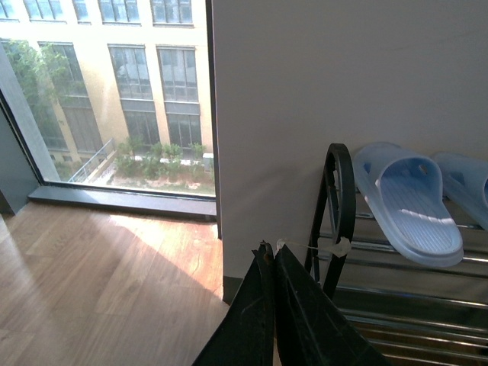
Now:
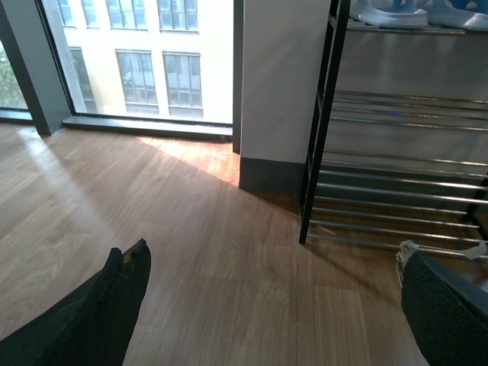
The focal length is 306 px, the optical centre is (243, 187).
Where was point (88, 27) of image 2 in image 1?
[79, 21]
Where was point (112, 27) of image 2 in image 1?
[104, 22]
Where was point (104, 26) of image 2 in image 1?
[96, 20]
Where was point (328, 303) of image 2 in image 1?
hidden
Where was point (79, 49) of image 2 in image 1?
[71, 44]
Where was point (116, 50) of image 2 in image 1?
[108, 45]
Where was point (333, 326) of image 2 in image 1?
hidden
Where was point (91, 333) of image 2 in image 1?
on the gripper
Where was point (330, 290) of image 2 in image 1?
hidden
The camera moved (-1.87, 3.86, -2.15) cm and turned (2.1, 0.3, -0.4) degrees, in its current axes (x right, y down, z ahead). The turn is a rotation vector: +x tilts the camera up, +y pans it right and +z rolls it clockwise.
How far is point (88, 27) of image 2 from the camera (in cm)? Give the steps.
Same point in image 1: (79, 21)
Lens distortion: small
With the camera's turn undone = (79, 21) rotated by (-2.1, -0.3, 0.4) degrees = (81, 34)
Parallax in x = 81 - 88 = -7 px, too small to triangulate
Estimated depth: about 128.1 cm
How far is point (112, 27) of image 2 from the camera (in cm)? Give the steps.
Same point in image 1: (104, 22)
Lens distortion: small
With the camera's turn undone = (104, 22) rotated by (-2.1, -0.3, 0.4) degrees = (106, 35)
Parallax in y = 35 - 27 = 8 px, too small to triangulate
Estimated depth: about 127.1 cm
